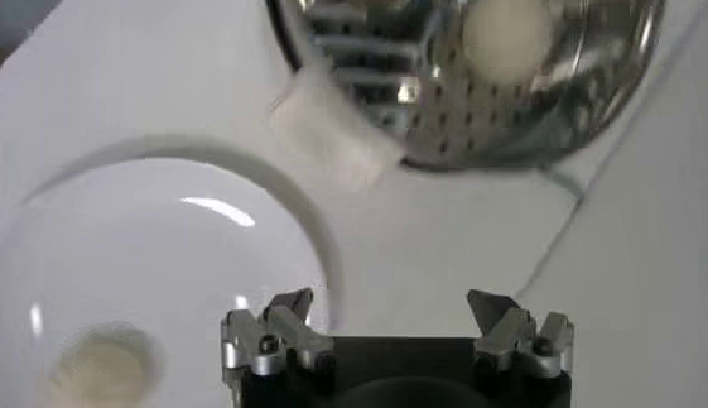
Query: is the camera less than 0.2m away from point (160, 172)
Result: nope
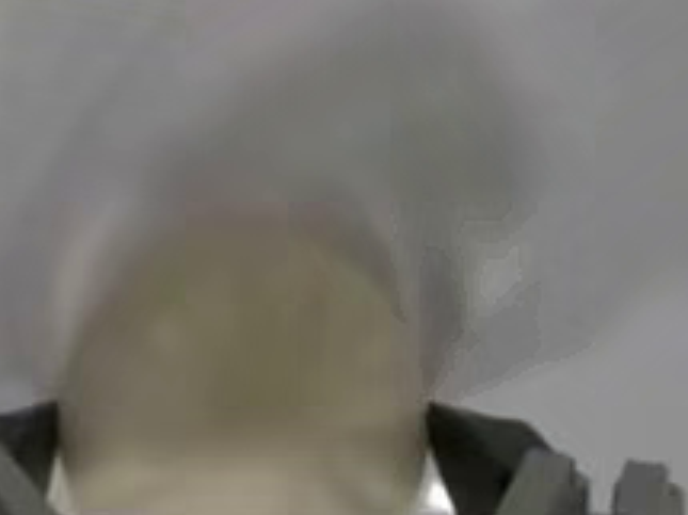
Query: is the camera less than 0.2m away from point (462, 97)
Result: nope
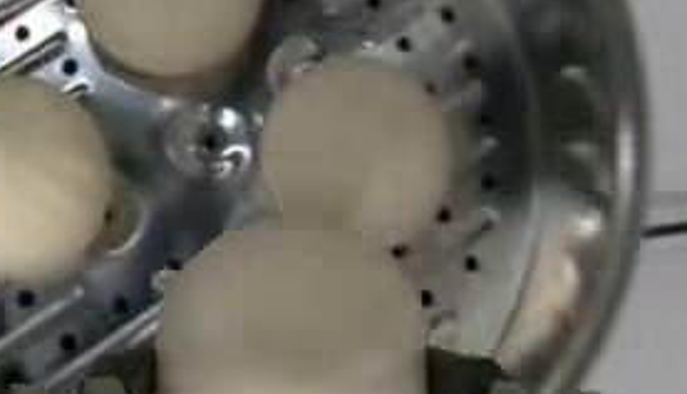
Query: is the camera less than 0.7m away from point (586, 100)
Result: yep
